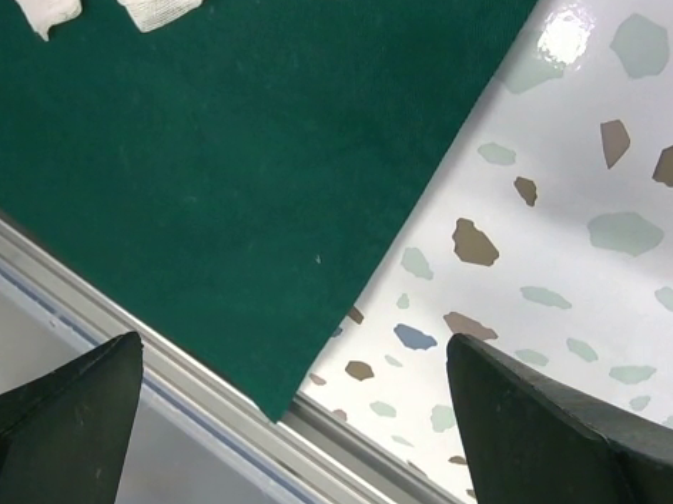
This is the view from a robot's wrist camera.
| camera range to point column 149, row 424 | 17.1 inches |
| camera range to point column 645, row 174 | 6.3 inches |
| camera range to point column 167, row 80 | 8.8 inches |
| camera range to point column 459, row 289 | 8.4 inches |
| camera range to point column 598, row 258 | 7.1 inches |
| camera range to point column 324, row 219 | 8.8 inches |
